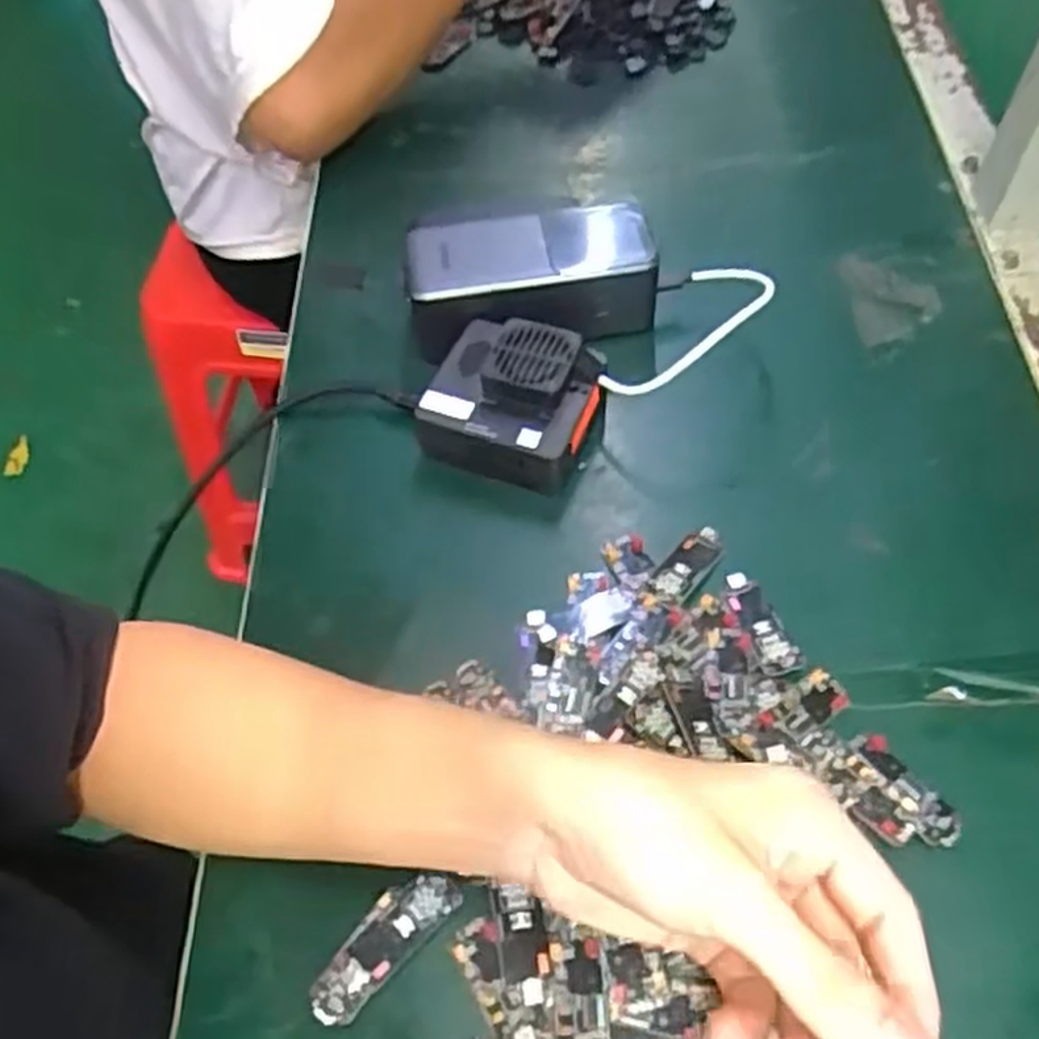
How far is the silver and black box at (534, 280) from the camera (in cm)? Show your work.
Endpoints: (406, 291), (658, 253)
Physical size ≈ 13.7 cm
Apparent size = √((658 − 406)² + (291 − 253)²) = 255 px
Focal length ≈ 950 px
Depth = focal length × physical size / apparent size = 950 × 13.7 / 255 = 51.0 cm
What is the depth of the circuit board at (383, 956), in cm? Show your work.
Endpoints: (445, 875), (313, 1016)
Physical size ≈ 7.3 cm
Apparent size = √((445 − 313)² + (1016 − 875)²) = 193 px
Depth = focal length × physical size / apparent size = 950 × 7.3 / 193 = 35.9 cm
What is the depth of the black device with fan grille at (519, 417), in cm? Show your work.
Endpoints: (435, 372), (594, 425)
Physical size ≈ 8.4 cm
Apparent size = √((594 − 435)² + (425 − 372)²) = 168 px
Depth = focal length × physical size / apparent size = 950 × 8.4 / 168 = 47.5 cm
